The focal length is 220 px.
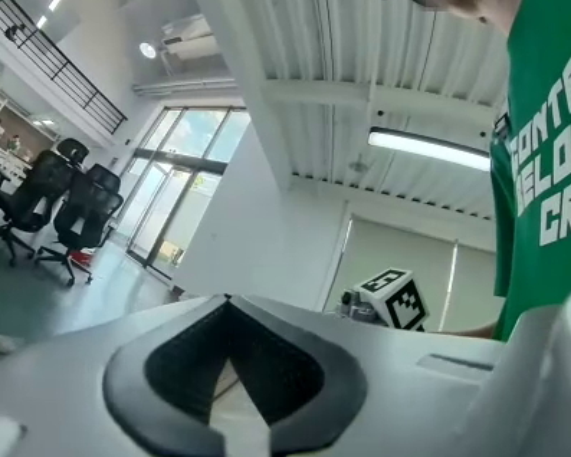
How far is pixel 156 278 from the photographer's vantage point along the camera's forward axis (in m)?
3.672

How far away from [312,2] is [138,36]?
6.938 metres

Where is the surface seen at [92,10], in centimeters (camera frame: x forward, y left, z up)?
(253.6, 486.4, 589.4)

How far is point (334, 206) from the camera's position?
3517mm

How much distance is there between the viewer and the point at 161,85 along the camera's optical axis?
482.3 centimetres

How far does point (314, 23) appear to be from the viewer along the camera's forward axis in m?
1.237

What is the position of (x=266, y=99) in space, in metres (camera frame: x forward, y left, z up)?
(1.916, 0.136, 1.257)

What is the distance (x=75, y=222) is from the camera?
1358 mm

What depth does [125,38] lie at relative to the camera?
3.835 m

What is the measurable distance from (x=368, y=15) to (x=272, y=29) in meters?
0.750

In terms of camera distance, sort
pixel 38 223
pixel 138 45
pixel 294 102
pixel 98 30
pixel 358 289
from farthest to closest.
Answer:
pixel 138 45 > pixel 98 30 > pixel 294 102 > pixel 38 223 > pixel 358 289

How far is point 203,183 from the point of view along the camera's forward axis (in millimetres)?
4429

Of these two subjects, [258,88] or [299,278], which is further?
[299,278]

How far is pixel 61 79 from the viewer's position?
2855mm

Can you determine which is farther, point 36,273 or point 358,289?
point 36,273

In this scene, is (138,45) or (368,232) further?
(138,45)

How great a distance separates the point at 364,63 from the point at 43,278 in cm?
322.2

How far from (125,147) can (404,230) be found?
6986 mm

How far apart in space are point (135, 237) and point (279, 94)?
14.640 feet

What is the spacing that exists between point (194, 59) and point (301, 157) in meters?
4.545

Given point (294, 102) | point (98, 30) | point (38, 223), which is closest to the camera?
point (38, 223)

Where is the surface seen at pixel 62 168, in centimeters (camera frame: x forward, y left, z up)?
(111.3, 174.7, 42.2)

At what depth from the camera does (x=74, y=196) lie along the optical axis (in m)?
1.327
